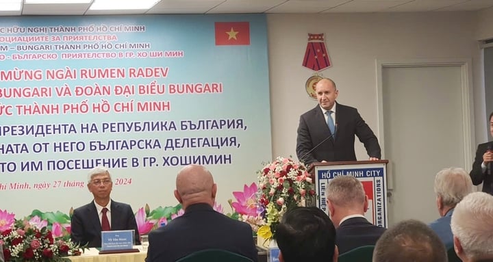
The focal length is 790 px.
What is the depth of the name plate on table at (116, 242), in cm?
544.9
